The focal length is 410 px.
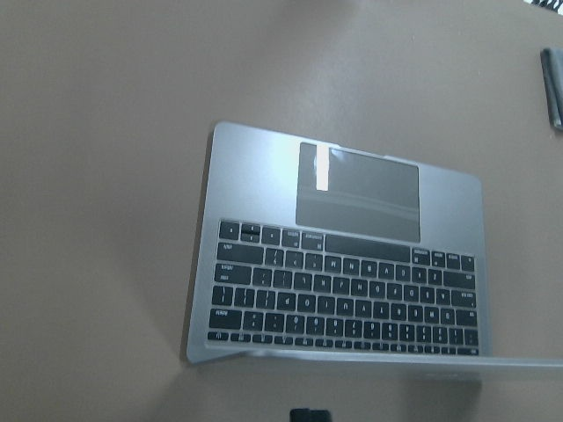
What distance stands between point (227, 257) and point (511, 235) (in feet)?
1.099

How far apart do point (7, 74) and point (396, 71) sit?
0.390 m

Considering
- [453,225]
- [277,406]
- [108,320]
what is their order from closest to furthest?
[108,320] → [277,406] → [453,225]

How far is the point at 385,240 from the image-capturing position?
1.342 ft

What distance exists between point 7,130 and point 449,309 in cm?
43.4

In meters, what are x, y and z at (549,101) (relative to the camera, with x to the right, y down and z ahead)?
(0.358, -0.150, 0.546)

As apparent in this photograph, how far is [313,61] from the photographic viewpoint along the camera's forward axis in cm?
44.2

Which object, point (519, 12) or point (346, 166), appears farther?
point (519, 12)

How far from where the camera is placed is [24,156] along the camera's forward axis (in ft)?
1.088

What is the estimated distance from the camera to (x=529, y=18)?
57.6 cm

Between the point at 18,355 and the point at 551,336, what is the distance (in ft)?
1.715

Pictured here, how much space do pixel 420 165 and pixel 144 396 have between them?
34.6 cm

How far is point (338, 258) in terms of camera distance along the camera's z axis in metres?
0.386

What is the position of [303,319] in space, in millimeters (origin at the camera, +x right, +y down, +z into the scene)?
(20, 94, 363)

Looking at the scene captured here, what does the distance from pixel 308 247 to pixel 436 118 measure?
0.234m

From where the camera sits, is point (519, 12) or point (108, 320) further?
point (519, 12)

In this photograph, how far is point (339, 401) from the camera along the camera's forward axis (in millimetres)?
367

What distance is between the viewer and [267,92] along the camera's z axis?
41.6 centimetres

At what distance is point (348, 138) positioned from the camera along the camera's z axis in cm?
43.4

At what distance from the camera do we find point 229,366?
0.343 m

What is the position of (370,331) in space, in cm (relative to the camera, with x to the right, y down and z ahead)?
(8.2, 11.0, 38.0)

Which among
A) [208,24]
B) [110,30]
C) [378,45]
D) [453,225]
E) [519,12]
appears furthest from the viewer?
[519,12]

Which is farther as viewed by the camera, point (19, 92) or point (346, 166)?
point (346, 166)
